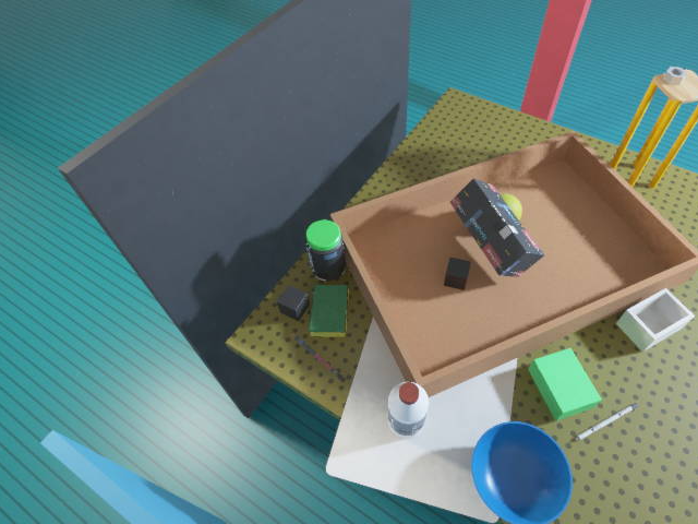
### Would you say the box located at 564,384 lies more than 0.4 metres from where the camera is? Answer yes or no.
Yes

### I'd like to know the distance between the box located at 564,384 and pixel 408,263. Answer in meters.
I'd say 0.372 metres.

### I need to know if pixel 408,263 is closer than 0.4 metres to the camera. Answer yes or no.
No

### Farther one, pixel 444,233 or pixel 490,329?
That's pixel 444,233.

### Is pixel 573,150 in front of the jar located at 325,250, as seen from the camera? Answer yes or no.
No

